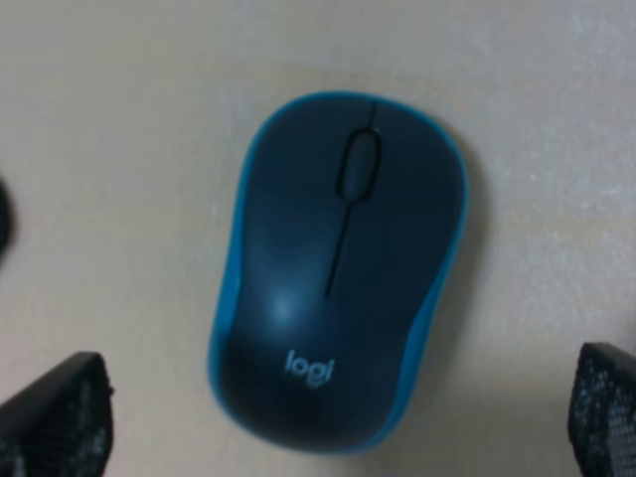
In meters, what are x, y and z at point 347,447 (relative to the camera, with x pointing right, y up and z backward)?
(0.008, -0.054, -0.158)

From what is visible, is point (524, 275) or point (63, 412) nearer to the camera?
point (63, 412)

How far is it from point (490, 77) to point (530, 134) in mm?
21

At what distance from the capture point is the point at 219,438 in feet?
0.633

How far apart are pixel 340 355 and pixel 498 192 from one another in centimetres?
7.3

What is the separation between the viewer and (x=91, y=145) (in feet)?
0.613

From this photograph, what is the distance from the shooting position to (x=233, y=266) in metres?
0.158

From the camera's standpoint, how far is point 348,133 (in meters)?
0.156

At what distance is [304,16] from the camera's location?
0.180 m

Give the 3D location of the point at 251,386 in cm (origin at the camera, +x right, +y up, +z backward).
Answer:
(-1.6, -3.6, -15.2)

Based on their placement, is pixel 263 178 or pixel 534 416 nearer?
pixel 263 178

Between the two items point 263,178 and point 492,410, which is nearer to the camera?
point 263,178

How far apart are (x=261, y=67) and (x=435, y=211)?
0.231 ft

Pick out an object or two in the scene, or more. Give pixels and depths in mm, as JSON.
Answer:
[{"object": "mouse", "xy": [338, 273], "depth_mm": 148}]

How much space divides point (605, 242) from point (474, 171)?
0.044m

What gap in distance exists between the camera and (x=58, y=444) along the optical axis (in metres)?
0.098

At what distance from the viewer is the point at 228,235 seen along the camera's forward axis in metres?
0.187

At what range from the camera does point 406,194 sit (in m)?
0.153
